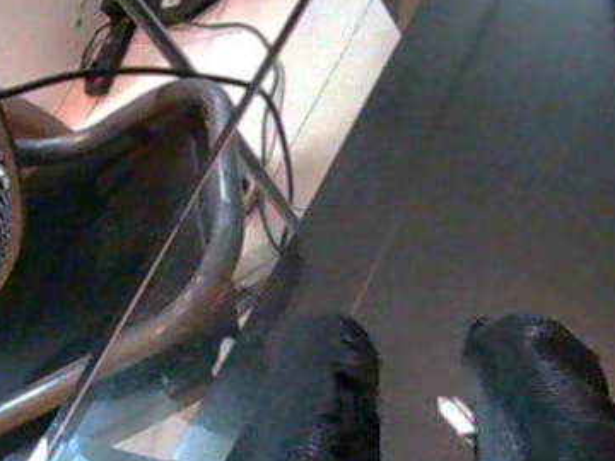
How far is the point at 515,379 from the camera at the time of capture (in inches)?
2.94

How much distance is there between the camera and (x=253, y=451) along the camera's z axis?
6.8 centimetres

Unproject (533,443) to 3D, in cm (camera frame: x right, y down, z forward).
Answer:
(2.2, 2.1, 6.5)

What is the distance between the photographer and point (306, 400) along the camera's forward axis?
0.235ft

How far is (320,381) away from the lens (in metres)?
0.074

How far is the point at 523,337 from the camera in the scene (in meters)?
0.083

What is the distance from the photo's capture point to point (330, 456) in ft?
0.212

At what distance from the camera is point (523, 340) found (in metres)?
0.082

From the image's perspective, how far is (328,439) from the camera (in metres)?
0.067

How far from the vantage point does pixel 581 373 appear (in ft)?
0.249
